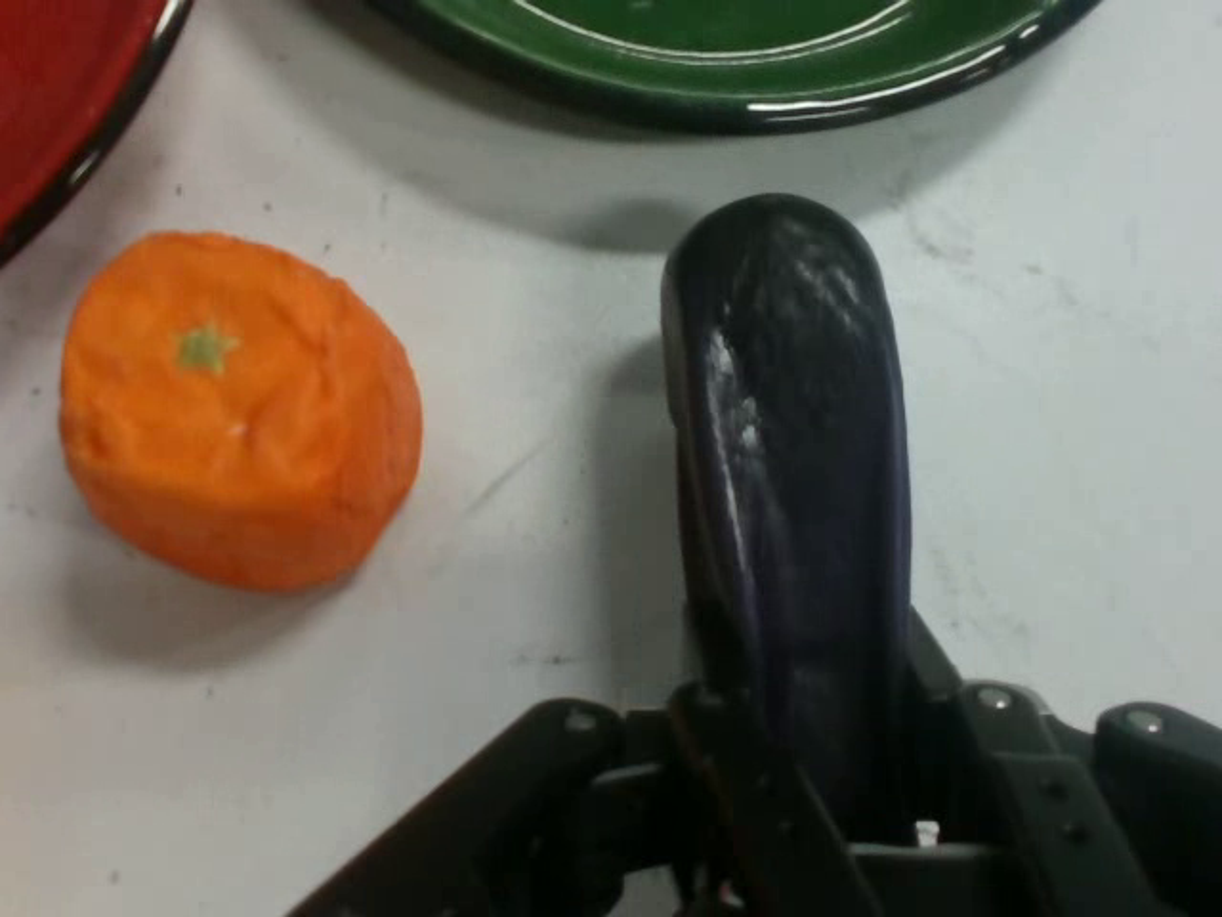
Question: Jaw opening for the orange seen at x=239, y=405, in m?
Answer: 0.062 metres

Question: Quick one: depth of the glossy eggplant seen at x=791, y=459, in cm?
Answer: 16.7 centimetres

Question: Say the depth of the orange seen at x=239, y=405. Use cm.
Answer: 18.2 centimetres

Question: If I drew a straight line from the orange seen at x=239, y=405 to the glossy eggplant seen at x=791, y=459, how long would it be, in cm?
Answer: 8.6 centimetres

